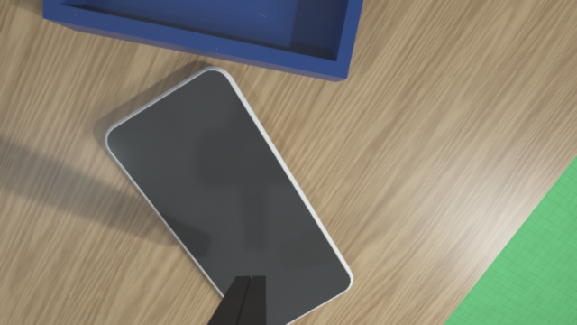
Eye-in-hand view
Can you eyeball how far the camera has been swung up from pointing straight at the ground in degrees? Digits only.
13
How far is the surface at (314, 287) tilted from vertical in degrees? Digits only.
90
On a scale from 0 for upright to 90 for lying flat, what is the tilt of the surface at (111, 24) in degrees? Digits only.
90
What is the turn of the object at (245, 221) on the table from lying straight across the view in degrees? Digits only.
59
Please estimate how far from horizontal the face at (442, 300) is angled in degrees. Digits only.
0
